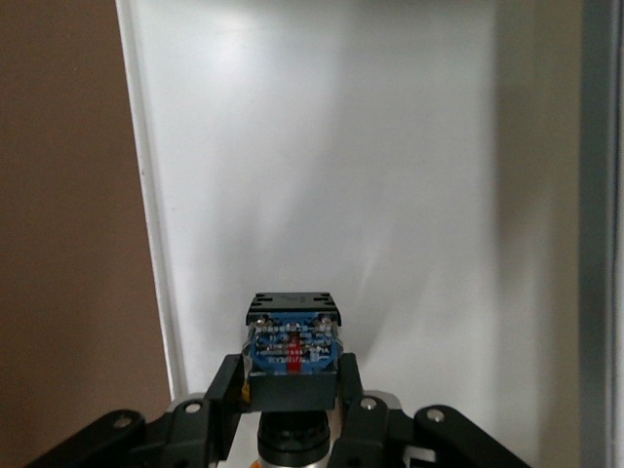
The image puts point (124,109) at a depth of 166 millimeters.
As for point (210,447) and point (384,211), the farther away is point (384,211).
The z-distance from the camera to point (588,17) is 96 millimeters.
